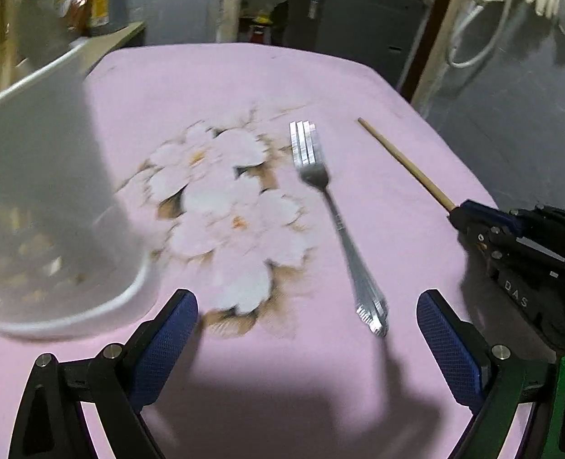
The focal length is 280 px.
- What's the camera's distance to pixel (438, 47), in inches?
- From where the picture was taken, pixel (438, 47) is about 27 in away.
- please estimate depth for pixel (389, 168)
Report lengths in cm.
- Along the camera's viewing axis, pixel (389, 168) is 24 cm out.
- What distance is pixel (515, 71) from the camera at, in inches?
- Pixel (515, 71) is at a depth of 20 in.
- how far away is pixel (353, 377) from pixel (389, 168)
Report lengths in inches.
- The distance separating pixel (389, 168) and pixel (353, 377) is roughly 7 in.
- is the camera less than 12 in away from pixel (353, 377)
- yes
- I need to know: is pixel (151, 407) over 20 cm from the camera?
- no
